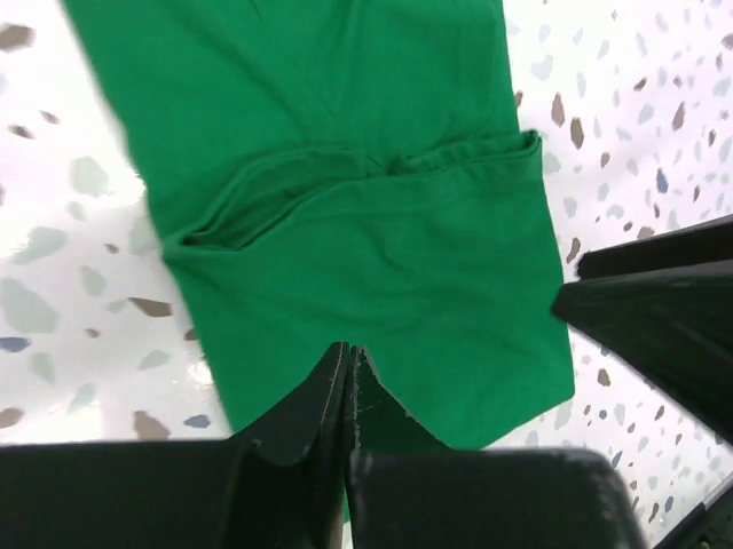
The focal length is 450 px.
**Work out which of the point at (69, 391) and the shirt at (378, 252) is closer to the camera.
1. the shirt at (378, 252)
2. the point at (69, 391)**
2

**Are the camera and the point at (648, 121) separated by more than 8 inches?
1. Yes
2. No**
1

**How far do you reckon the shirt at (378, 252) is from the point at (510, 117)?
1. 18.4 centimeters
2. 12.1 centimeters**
2

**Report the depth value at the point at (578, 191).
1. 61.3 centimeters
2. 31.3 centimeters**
2

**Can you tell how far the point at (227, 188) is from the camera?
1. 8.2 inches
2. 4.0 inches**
1

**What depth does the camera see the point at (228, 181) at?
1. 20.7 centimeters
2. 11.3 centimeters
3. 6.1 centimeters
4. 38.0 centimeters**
1

